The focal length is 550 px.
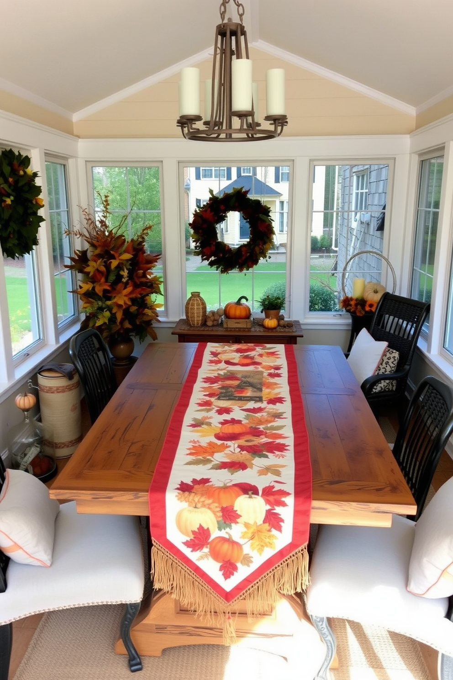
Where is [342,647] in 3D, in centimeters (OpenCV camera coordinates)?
(47, 124, 220)

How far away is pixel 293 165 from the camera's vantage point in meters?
4.75

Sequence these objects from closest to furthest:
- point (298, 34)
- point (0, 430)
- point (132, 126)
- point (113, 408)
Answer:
point (113, 408) < point (0, 430) < point (298, 34) < point (132, 126)

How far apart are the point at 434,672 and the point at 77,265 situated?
3.46m

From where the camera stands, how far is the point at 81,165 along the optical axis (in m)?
4.77

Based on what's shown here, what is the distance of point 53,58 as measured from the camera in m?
3.30

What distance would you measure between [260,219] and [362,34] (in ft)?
4.97

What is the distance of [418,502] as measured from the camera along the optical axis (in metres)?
2.17

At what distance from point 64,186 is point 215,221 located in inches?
52.3

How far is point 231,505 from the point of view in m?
1.80

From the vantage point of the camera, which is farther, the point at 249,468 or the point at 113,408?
the point at 113,408

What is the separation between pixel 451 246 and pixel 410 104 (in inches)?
56.2

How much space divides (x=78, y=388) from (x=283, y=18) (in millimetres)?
2879

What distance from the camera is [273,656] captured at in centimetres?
214

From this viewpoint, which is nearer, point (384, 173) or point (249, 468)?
point (249, 468)

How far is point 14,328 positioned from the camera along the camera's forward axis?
3.70 meters

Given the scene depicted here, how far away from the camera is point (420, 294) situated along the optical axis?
464 cm

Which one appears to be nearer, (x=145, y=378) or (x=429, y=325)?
(x=145, y=378)

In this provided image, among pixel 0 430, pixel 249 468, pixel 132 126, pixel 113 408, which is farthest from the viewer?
pixel 132 126

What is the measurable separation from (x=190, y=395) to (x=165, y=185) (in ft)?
9.04

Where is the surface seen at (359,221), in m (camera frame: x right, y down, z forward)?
(1.21, -1.08, 4.98)

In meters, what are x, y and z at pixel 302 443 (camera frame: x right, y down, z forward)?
(0.30, 0.41, 2.14)

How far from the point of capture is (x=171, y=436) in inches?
86.7
